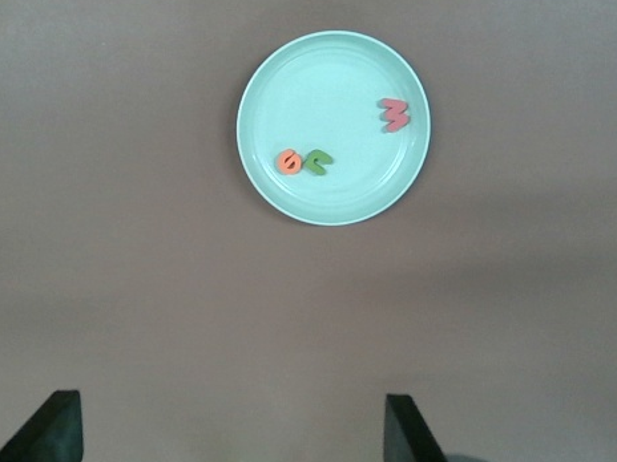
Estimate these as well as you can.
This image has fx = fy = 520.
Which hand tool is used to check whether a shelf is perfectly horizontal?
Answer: A spirit level
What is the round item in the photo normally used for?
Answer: It is normally used for serving or holding food.
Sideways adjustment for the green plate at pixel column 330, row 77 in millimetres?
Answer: 75 millimeters to the right
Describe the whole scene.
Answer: A round mint-green plate sits on a plain grey-brown surface. It holds three small character-shaped pieces, one orange, one green and one reddish-pink. Two dark gripper fingers show at the bottom edge of the photo.
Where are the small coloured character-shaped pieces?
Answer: On the plate
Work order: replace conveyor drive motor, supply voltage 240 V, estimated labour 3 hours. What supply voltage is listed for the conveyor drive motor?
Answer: The listed supply voltage is 240 V.
